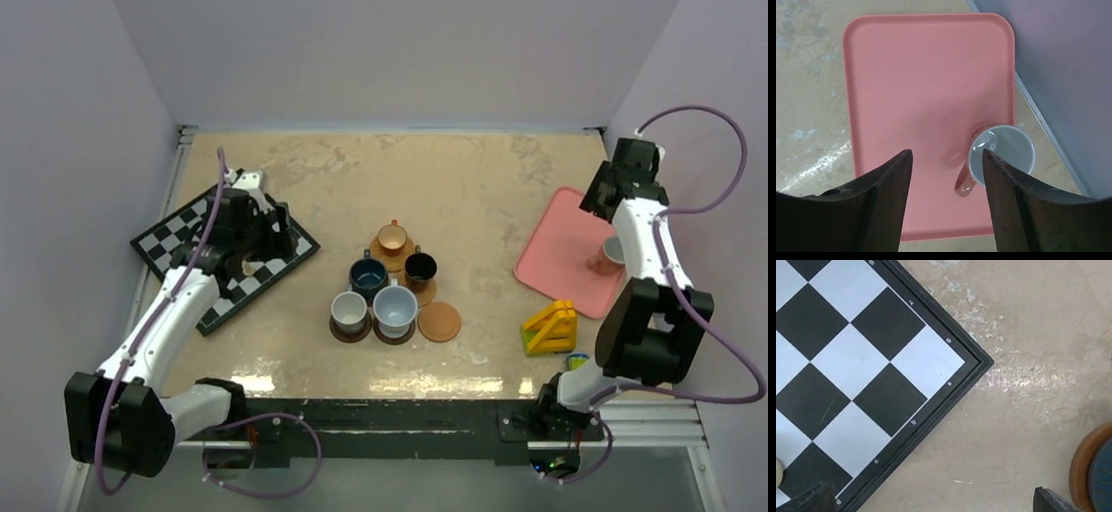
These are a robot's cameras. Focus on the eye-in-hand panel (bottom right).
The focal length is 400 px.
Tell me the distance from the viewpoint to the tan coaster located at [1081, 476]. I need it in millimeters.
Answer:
296
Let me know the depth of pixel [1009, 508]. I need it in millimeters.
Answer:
293
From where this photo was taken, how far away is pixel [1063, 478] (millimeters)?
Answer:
303
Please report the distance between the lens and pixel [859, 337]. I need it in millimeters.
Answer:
263
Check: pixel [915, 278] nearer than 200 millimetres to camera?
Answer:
No
